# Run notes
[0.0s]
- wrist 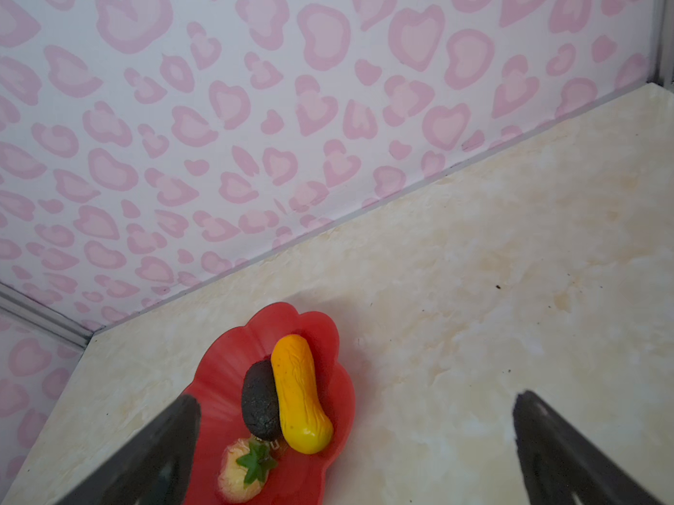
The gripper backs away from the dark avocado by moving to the right.
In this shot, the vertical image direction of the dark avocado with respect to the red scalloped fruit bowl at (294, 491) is up.
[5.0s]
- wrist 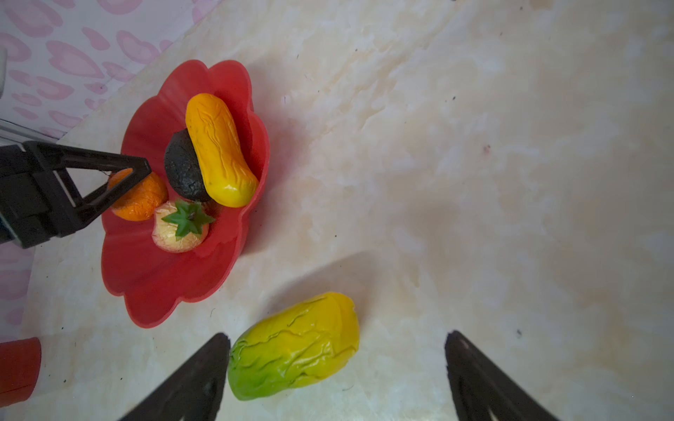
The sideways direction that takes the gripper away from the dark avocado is right.
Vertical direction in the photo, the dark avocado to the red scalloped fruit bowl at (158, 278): down.
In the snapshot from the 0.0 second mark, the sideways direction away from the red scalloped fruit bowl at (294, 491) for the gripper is right.
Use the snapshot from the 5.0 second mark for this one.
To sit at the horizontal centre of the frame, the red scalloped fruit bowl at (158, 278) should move right.
